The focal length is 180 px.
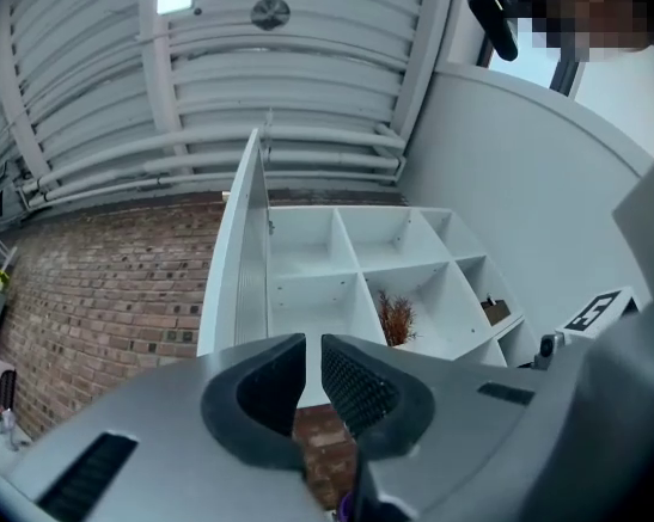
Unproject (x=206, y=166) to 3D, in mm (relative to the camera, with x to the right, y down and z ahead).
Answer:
(-891, -693, 1063)

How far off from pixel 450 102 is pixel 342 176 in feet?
3.149

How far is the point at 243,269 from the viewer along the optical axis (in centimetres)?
22.5

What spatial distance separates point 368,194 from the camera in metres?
1.465

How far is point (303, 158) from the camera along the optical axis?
1076 mm

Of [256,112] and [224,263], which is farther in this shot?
[256,112]

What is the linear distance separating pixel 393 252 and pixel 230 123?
1519mm

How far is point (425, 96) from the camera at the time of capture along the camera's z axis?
1.012 m

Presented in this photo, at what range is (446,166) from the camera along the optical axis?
1.047 meters

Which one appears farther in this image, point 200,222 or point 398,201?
point 398,201

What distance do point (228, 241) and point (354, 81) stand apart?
1612 millimetres

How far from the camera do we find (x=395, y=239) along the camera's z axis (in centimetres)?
96.8

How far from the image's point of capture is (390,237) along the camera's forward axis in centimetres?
96.0

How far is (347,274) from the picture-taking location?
1.803ft

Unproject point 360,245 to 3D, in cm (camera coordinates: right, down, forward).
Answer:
(17.7, -8.1, 94.6)

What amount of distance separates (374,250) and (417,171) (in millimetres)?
931

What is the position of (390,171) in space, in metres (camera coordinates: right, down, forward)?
(0.537, -0.734, 1.364)

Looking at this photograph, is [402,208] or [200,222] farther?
[200,222]

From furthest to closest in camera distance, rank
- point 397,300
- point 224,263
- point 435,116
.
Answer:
1. point 435,116
2. point 397,300
3. point 224,263

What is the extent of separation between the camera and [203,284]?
72.7 cm

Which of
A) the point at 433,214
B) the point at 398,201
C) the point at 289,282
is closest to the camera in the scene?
the point at 289,282

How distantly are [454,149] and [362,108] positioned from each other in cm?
80.2

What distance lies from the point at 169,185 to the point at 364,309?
1.640 metres
